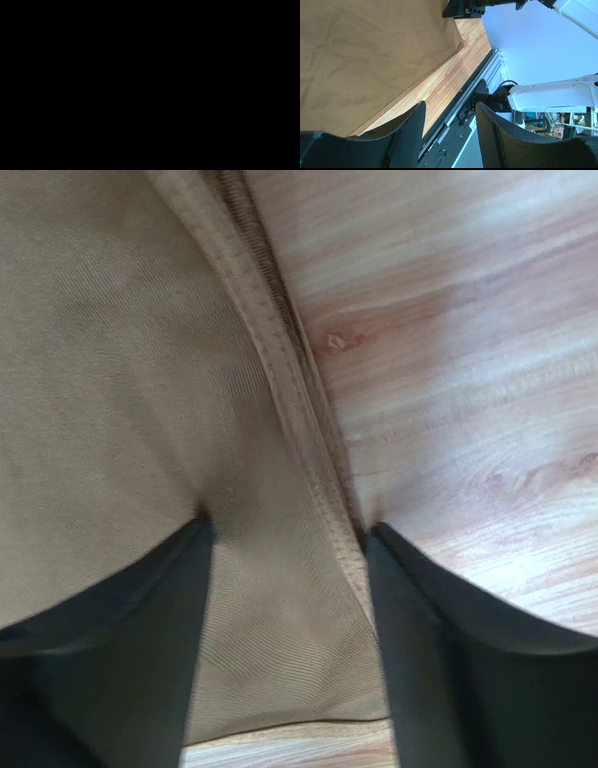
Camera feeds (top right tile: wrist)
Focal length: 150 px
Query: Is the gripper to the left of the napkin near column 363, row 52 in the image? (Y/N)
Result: N
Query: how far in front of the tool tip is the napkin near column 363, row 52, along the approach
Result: 5.9 inches
